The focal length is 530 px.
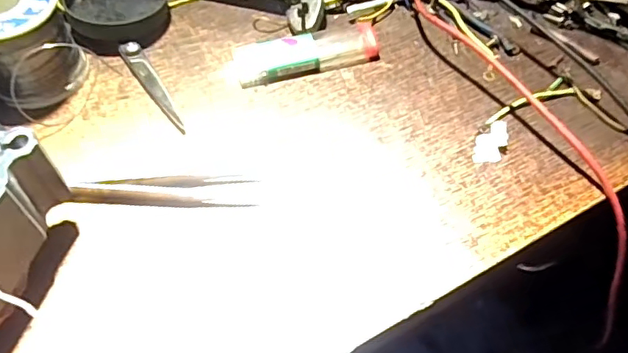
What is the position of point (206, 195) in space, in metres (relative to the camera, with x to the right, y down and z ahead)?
(-0.053, 0.009, 0.261)

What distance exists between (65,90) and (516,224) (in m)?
0.248

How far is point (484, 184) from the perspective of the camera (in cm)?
25.7

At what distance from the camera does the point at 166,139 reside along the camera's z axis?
274mm

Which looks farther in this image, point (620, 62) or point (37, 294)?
point (620, 62)

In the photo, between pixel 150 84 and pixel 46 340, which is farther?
pixel 150 84

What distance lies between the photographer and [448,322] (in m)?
0.952

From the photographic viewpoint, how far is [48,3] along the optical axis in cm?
26.5

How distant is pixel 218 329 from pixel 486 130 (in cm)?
16.3

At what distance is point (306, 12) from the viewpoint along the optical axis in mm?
317

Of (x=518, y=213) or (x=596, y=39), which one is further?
(x=596, y=39)

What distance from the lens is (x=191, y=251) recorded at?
24.6 centimetres

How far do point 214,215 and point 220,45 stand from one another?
0.115m

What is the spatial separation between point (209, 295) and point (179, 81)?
128mm

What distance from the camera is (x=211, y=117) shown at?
0.285 metres

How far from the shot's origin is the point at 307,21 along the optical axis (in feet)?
1.019

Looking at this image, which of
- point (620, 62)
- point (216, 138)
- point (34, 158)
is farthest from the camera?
point (620, 62)

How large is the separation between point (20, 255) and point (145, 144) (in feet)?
0.279

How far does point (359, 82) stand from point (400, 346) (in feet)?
2.362

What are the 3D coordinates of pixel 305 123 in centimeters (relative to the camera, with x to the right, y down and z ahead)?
(-0.5, -2.8, 28.5)

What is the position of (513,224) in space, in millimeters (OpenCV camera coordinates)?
(92, 22, 244)

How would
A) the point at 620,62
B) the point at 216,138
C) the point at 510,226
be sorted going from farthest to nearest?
1. the point at 620,62
2. the point at 216,138
3. the point at 510,226

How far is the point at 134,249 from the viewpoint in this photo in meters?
0.242
